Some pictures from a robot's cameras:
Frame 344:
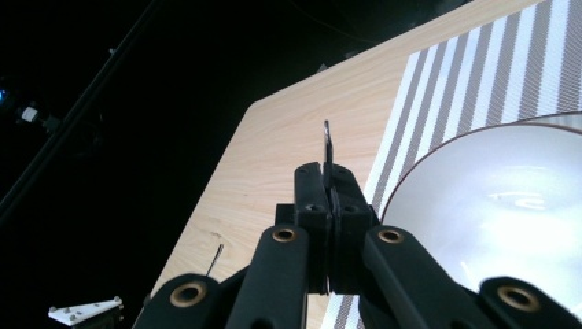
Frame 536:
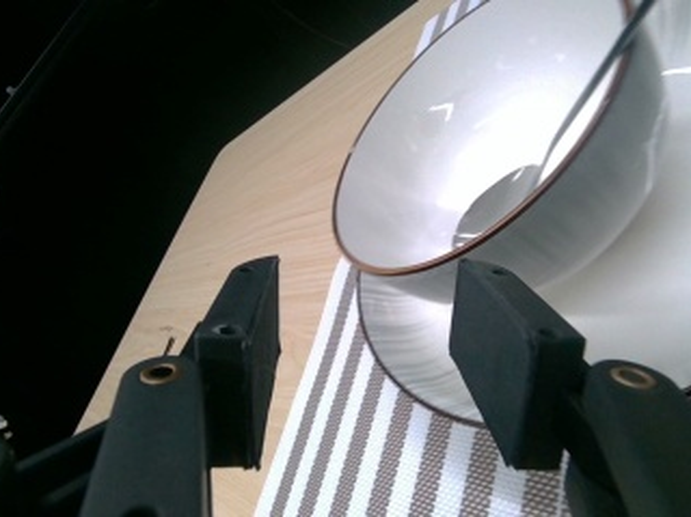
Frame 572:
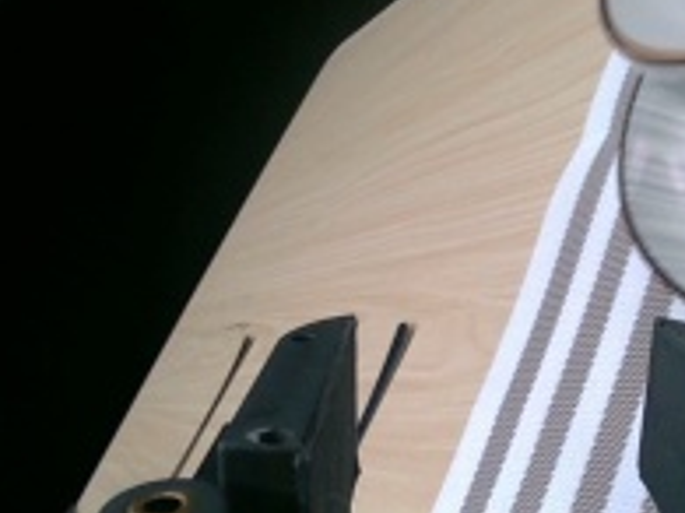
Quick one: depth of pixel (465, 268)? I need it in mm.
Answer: 312 mm.
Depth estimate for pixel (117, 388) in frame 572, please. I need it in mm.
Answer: 1256 mm.
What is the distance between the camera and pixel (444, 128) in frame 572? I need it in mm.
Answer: 424 mm.
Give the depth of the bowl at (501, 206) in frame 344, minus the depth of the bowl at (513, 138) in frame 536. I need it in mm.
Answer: -26 mm.
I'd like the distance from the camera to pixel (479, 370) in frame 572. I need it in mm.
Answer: 262 mm.
